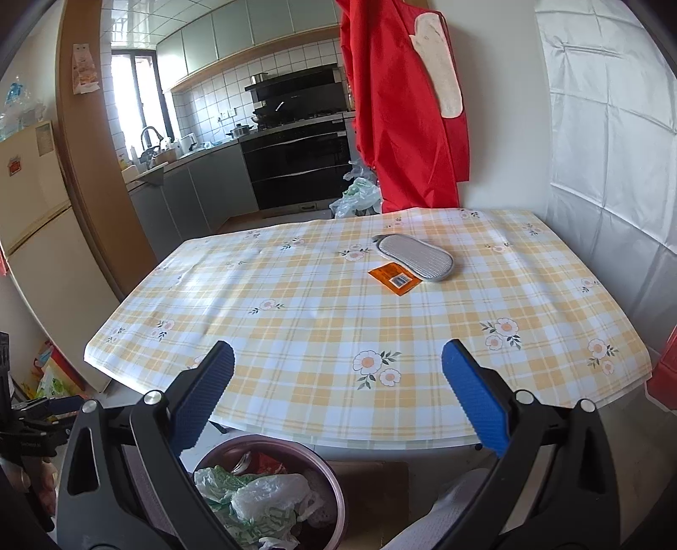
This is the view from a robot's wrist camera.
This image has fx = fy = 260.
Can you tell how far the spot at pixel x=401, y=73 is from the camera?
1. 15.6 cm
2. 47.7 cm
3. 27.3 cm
2

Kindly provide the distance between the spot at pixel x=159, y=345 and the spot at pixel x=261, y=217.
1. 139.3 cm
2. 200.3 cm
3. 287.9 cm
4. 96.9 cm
2

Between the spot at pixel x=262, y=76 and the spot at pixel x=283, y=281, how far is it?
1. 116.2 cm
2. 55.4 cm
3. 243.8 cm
3

